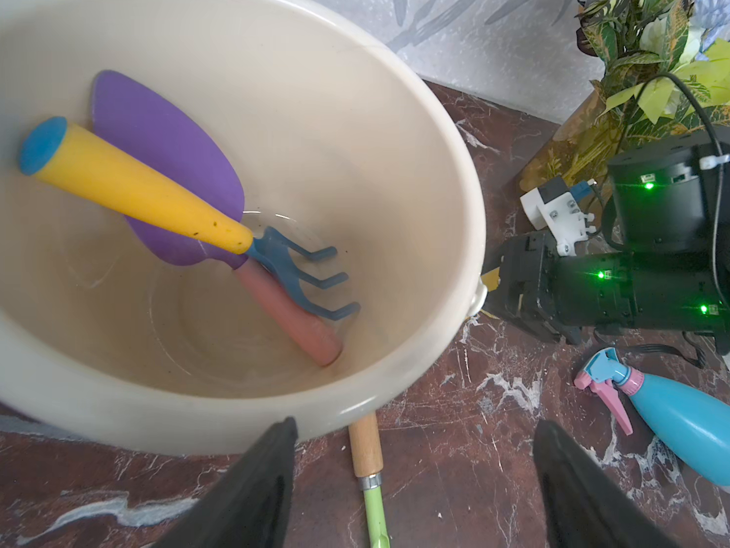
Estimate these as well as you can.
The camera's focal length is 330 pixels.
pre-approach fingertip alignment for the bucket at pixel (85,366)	9 centimeters to the left and 2 centimeters up
